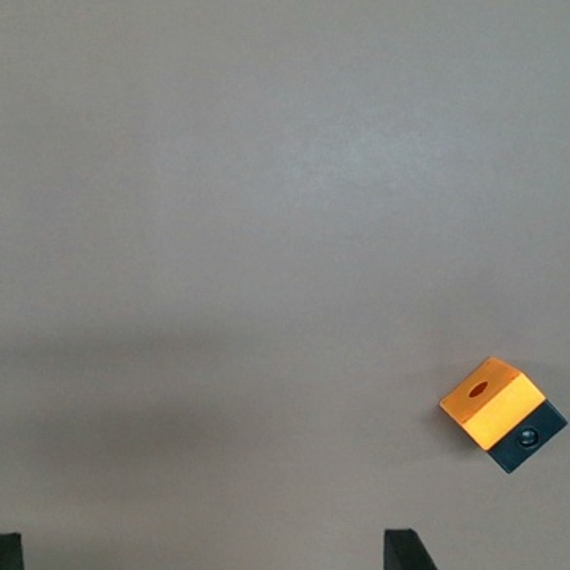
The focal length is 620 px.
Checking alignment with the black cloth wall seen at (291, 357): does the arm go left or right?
not found
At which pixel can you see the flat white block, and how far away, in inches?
not visible
Give a pixel on an orange block, and its distance along the optical axis in inches.
(501, 410), 21.3 inches
